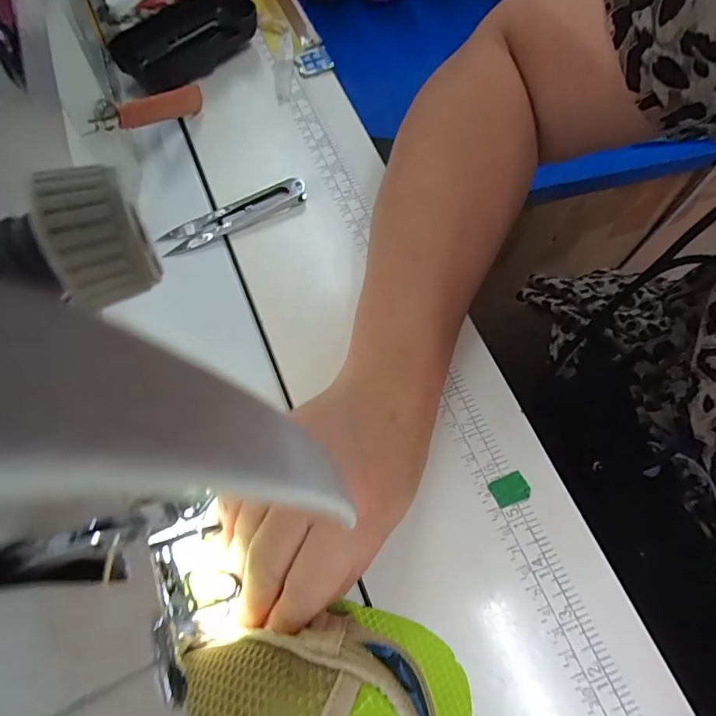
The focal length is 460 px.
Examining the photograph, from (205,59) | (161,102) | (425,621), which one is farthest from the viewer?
(205,59)

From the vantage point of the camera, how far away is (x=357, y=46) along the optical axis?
690 mm

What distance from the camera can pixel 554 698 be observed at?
209 mm

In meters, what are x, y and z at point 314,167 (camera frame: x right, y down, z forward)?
(-0.032, -0.134, 0.338)

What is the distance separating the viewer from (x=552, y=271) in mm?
749

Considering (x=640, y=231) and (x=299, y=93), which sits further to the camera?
(x=640, y=231)

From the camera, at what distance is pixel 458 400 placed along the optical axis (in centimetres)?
26.9

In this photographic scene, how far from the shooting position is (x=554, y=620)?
22.3 centimetres

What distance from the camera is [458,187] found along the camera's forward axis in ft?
0.857

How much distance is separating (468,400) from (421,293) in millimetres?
72

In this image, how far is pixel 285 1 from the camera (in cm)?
41.3

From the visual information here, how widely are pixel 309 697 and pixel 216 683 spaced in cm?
4.0

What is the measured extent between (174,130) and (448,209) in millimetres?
219

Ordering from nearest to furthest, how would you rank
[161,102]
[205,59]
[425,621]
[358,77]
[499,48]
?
[425,621] → [499,48] → [161,102] → [205,59] → [358,77]

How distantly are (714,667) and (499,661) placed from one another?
21.4 centimetres

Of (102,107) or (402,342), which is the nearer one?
(402,342)

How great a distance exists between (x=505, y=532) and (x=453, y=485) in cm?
3.4

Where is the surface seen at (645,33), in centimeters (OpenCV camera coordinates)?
(12.4, -14.0, 22.4)

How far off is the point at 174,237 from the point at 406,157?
155 mm

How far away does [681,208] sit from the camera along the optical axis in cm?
70.6

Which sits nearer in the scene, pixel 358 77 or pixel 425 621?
pixel 425 621

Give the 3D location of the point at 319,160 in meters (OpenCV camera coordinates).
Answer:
(-0.028, -0.140, 0.340)

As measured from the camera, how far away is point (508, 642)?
0.716ft
